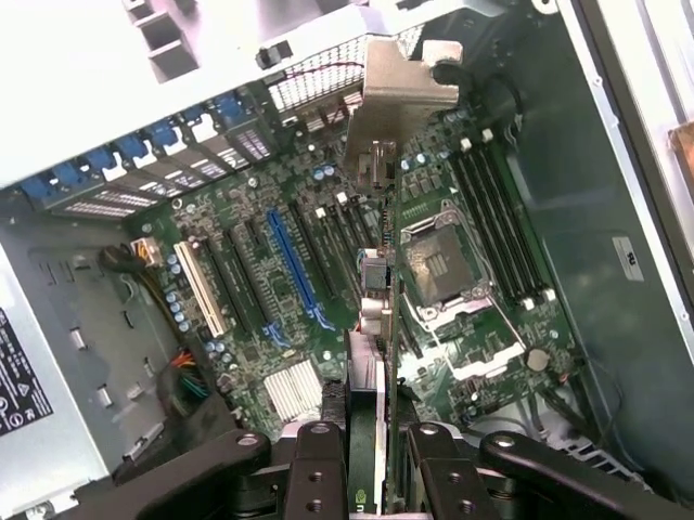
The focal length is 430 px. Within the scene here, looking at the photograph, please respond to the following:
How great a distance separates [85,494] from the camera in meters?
0.23

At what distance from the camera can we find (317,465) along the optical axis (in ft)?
0.29

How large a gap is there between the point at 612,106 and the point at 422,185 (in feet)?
0.54

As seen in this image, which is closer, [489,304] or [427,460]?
[427,460]

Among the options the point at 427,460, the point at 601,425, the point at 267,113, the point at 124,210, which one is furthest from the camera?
the point at 601,425

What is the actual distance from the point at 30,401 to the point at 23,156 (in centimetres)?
13.1

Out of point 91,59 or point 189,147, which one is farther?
point 91,59

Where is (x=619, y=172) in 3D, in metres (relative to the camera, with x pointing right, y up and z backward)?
(0.149, 0.050, -0.231)

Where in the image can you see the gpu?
(369, 326)

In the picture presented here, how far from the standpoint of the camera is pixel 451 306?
0.37 metres

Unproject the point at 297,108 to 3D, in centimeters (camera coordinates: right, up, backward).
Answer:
(-3.8, 12.3, -33.6)

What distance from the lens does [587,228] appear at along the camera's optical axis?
0.979 ft

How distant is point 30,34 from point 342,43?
0.34m

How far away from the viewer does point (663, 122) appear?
1.313 ft

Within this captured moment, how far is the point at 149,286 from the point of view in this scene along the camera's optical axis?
365mm

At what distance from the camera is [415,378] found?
1.254ft

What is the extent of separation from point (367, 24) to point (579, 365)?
13.09 inches

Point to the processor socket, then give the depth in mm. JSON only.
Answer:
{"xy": [445, 261], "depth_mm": 376}

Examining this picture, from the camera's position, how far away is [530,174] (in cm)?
35.0
